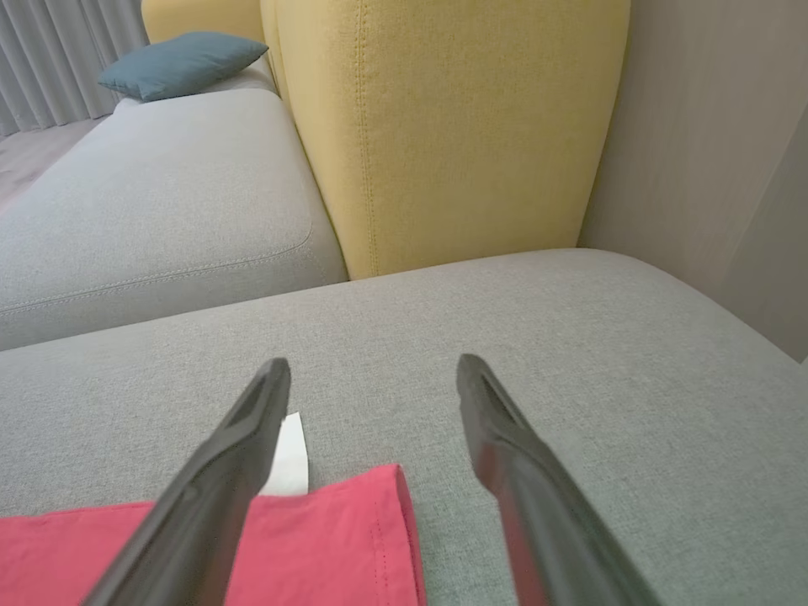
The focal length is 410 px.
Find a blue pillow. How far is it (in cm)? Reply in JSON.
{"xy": [167, 70], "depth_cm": 129.8}
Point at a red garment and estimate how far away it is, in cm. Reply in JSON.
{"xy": [327, 552], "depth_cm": 18.7}
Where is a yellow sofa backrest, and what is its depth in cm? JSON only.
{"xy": [447, 93], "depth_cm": 38.8}
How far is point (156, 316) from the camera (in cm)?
51.1
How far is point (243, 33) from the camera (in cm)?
217.0
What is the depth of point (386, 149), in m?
0.418
